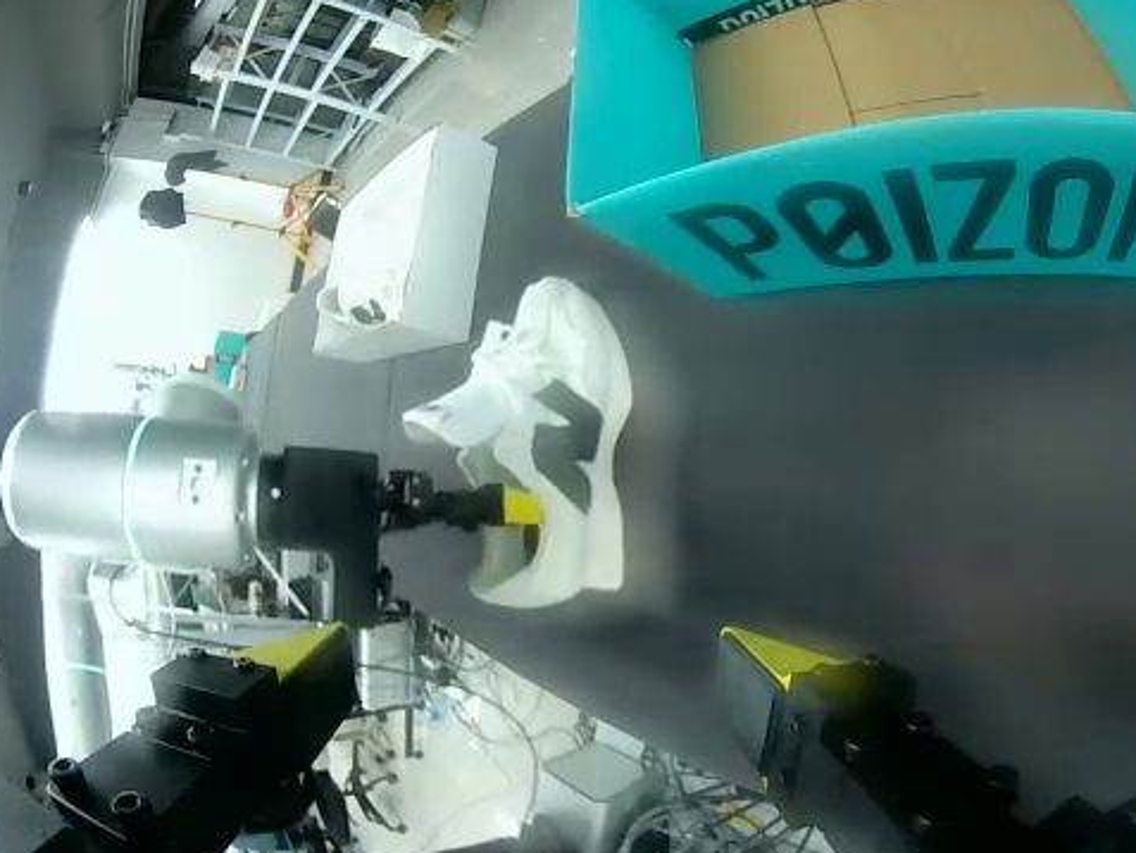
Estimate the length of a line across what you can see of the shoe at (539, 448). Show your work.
True size ≈ 24.0 cm
Opposite edges: (489, 328), (598, 589)
Size in pixels = sqrt((598 - 489)^2 + (589 - 328)^2) = 283 px
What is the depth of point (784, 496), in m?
0.312
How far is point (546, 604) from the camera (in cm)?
39.8
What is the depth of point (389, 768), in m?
2.504
